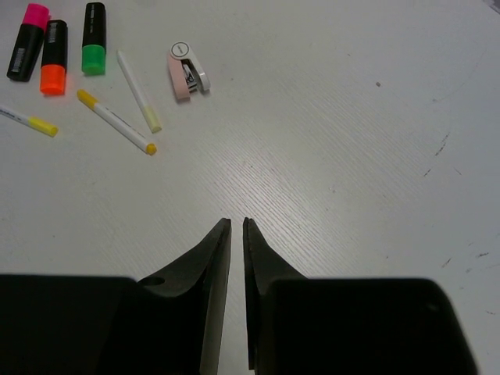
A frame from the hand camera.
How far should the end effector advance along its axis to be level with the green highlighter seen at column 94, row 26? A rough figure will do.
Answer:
0.32 metres
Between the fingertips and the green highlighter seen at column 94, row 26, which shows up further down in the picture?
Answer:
The fingertips
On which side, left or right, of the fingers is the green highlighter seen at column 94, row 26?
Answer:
Left
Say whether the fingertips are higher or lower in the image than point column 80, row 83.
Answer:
Lower
